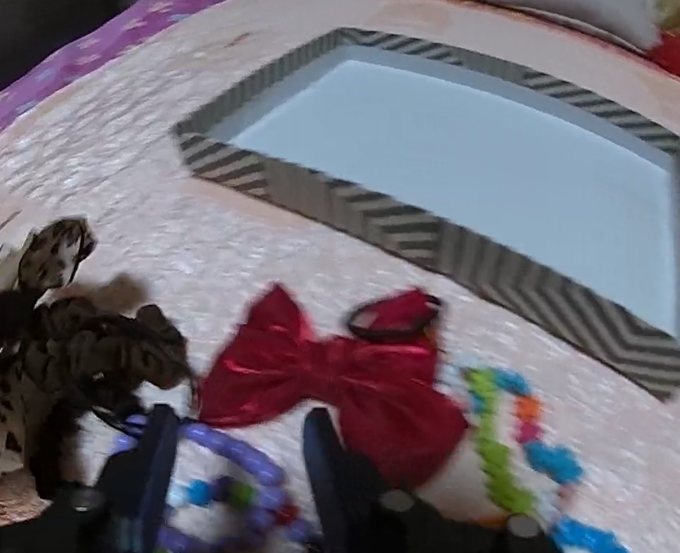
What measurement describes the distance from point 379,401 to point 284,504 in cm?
5.1

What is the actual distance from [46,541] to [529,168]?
0.310 metres

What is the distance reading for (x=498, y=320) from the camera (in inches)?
7.78

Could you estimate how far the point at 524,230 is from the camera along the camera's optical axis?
0.234 m

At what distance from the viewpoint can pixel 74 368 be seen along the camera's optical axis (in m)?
0.148

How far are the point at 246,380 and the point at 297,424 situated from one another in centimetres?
2.8

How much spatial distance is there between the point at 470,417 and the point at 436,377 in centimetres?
2.4

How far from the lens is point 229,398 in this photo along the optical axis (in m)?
0.164

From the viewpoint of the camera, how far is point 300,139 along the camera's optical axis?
0.980 ft

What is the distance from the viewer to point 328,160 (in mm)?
280

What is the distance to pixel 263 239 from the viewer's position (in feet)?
0.774

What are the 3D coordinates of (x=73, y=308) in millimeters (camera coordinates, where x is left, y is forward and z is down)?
(109, 153, 13)

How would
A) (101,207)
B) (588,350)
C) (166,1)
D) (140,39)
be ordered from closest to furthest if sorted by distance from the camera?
1. (588,350)
2. (101,207)
3. (140,39)
4. (166,1)

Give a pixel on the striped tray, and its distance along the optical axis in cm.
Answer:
(452, 234), 18.8 cm

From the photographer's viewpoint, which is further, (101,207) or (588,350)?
(101,207)

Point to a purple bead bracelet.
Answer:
(234, 453)

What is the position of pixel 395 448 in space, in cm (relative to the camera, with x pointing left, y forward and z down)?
(-2.2, 14.3, 5.9)

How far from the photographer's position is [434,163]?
0.274 metres

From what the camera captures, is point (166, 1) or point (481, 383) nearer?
point (481, 383)
